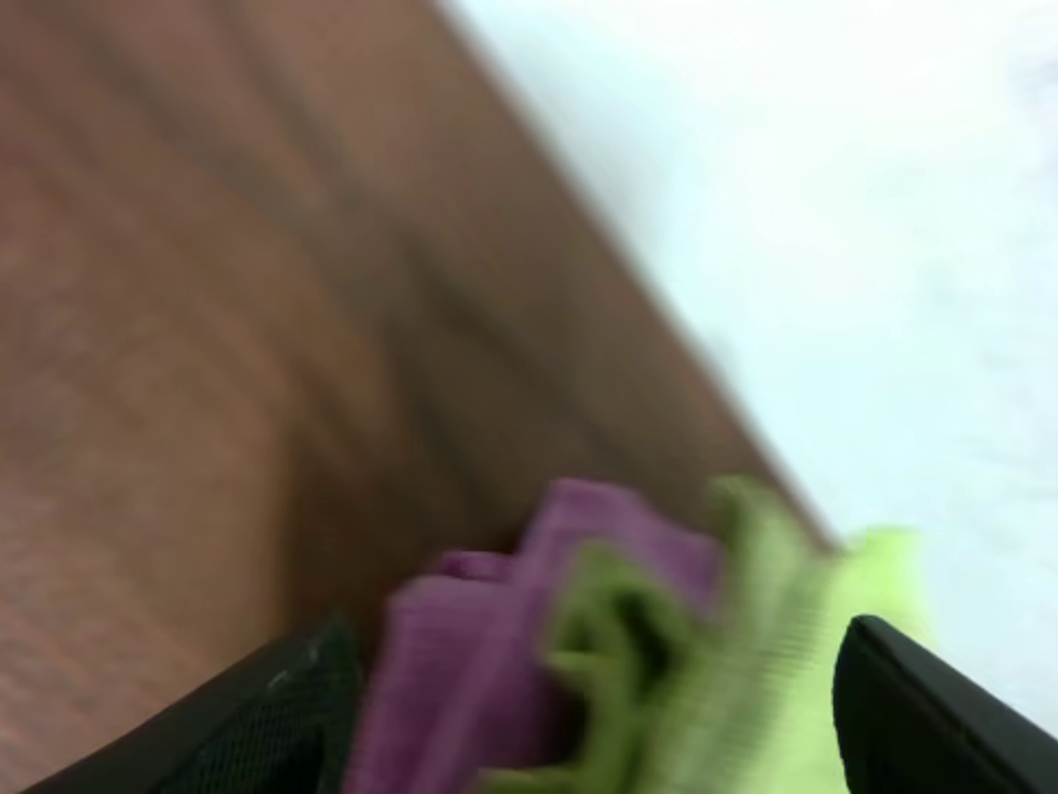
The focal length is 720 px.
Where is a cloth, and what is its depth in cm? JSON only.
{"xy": [468, 706], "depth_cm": 17.0}
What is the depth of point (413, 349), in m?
0.23
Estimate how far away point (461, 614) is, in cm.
18.4
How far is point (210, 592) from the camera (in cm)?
18.2
